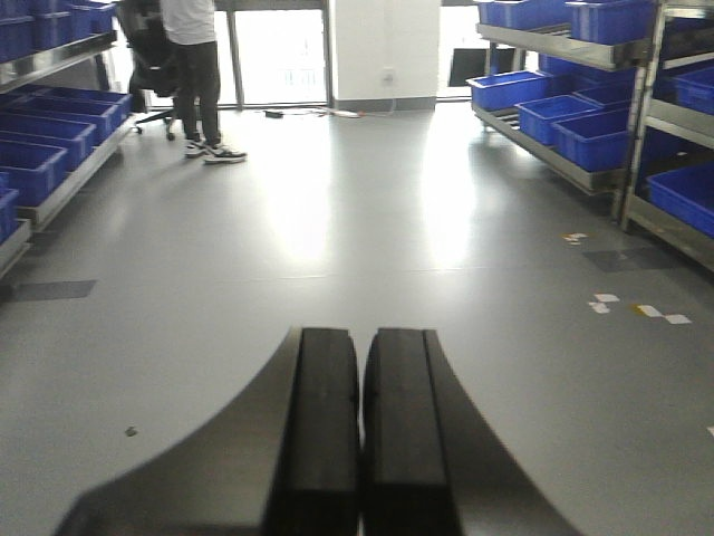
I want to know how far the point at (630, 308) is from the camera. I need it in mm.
The point at (630, 308) sits about 1875 millimeters away.
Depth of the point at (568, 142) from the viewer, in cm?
Close to 270.7 centimeters.
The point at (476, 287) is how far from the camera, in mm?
The camera is 2023 millimeters from the point at (476, 287).
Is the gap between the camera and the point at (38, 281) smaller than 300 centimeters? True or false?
True.
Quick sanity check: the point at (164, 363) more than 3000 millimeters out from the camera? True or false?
False.
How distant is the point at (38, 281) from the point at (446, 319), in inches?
~59.3 inches
